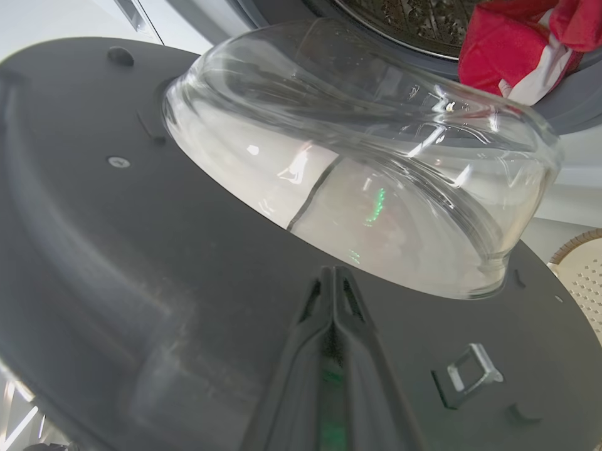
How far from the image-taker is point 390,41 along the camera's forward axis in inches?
15.19

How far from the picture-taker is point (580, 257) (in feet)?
1.261

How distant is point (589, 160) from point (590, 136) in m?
0.053

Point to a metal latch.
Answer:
[473, 373]

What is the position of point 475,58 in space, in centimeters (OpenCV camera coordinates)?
(19.7, -18.9, 33.0)

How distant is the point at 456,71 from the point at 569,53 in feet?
0.433

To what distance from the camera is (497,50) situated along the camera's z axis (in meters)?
0.302

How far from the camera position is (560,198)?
1.364 feet

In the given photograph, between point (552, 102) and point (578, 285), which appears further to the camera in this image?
point (578, 285)

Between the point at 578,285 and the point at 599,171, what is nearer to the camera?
the point at 599,171

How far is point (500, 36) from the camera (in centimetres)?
29.4

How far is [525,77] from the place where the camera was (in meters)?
0.284

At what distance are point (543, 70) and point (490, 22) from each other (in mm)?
83

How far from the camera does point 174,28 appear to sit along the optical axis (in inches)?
12.97

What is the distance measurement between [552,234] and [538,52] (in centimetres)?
42.0

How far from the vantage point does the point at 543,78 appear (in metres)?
0.269

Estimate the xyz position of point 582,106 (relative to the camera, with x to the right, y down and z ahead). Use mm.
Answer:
(221, -94, 220)
